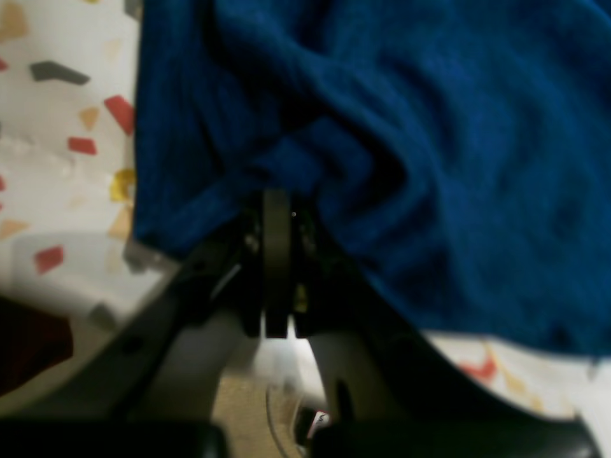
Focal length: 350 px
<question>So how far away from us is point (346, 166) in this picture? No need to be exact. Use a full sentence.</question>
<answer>From where the picture was taken, point (346, 166) is about 5 in away.</answer>
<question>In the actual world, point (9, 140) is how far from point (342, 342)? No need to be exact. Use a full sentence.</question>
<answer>distance from point (9, 140) to point (342, 342) is roughly 5 in</answer>
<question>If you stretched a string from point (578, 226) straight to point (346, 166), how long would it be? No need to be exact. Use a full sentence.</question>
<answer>distance from point (578, 226) to point (346, 166) is roughly 3 in</answer>
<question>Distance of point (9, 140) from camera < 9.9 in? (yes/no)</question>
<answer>yes</answer>
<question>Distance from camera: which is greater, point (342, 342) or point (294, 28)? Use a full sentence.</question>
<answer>Of point (342, 342) and point (294, 28), the camera is farther from point (294, 28).</answer>
